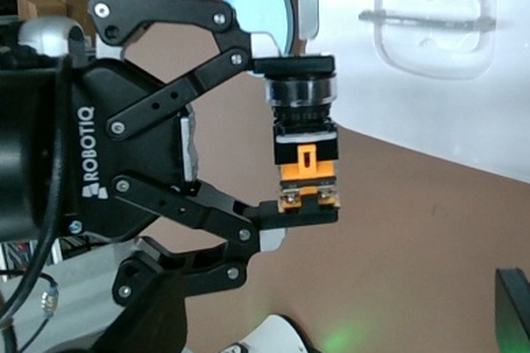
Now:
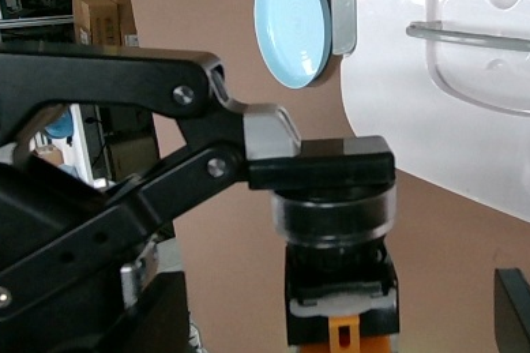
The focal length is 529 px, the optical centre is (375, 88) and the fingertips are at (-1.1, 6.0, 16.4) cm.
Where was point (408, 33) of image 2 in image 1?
[359, 19]
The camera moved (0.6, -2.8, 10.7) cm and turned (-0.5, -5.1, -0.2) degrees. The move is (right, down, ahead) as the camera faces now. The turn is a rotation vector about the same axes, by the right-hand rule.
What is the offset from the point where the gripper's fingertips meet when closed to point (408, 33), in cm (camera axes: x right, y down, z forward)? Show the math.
Same point in image 1: (359, 19)
Lens distortion: small
Corrected for the turn = (359, 19) rotated by (0.5, 5.1, 0.2) degrees = (406, 14)
Disparity in y = 14 - 33 = -19 px
Pixels from centre = 14 - 88 = -74 px
Depth = (focal length · move down - pixels from centre · move ahead) / disparity = (529 · (-2.8) - (-74) · 10.7) / (-19) = (-1481.2 - (-791.8)) / (-19) = -689.4 / (-19) = 36.3 cm
Right of the camera = (x - centre x) · depth / focal length = (408 - 375) · 36.3 / 529 = 2.3 cm
Down from the camera = (y - centre y) · depth / focal length = (33 - 88) · 36.3 / 529 = -3.8 cm
From the fingertips = (right, down, depth) - fingertips = (2.3, -3.8, 36.3) - (-1.1, 6.0, 16.4) = (3.4, -9.8, 19.9) cm
Is that point where the fingertips would close? no
